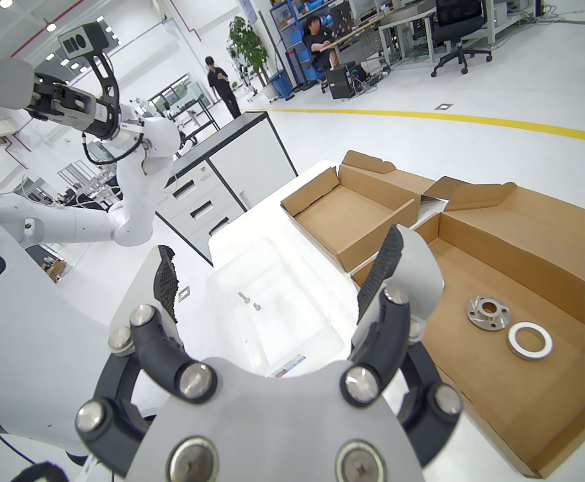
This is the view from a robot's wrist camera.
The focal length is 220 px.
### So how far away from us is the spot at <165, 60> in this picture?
4598 millimetres.

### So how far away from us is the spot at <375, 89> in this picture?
3158 millimetres.

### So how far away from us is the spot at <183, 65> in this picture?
4737 millimetres.

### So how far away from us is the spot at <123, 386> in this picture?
65 millimetres.

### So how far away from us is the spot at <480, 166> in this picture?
1374 millimetres.

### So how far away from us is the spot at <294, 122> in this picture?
3743 millimetres.

